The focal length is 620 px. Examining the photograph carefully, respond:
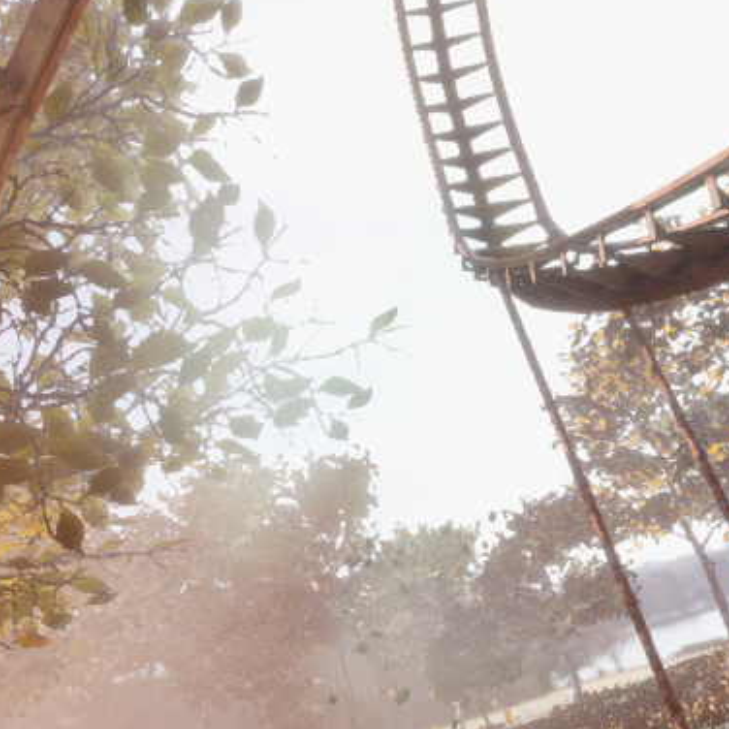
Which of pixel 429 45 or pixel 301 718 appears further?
pixel 301 718

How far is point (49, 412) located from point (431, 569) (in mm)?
65232

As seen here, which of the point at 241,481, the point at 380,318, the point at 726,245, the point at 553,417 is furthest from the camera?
the point at 241,481

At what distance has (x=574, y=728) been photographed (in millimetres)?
39307

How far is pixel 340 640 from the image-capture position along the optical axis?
58.2 m

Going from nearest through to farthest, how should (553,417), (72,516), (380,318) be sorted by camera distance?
(72,516) < (553,417) < (380,318)

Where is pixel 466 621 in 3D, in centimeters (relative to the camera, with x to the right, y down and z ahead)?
(782, 1951, 4711)

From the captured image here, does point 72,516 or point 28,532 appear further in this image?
point 28,532

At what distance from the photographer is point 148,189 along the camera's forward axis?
568 cm

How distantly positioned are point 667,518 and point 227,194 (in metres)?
61.8

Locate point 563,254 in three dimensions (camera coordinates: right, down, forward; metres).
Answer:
(2.94, -1.62, 9.04)

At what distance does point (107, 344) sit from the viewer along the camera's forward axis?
5.77m

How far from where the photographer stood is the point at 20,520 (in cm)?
1472

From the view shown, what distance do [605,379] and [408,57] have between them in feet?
172

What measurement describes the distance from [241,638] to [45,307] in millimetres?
70128

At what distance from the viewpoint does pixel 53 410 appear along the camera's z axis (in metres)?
8.10

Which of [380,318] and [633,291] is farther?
[380,318]

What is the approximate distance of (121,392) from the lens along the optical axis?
7653mm

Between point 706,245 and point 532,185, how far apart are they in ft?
25.4

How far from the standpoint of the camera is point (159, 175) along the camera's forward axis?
18.8 feet

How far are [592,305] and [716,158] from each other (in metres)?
3.95

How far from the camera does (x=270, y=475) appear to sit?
262 ft

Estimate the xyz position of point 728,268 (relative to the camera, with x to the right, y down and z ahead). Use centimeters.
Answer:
(450, -119, 752)
